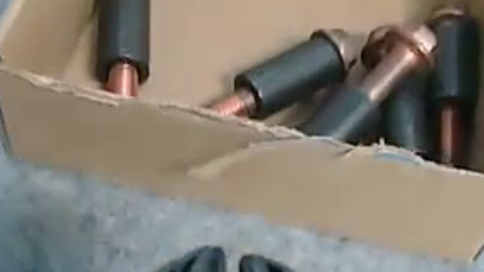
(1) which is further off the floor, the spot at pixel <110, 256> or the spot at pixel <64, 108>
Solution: The spot at pixel <64, 108>.
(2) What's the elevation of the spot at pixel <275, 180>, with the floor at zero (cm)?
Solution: 2.5 cm.
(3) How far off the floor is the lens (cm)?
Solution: 21.0 cm.
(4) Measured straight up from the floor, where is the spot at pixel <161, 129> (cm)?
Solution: 3.8 cm.
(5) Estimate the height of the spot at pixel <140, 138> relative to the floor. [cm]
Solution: 3.1 cm.
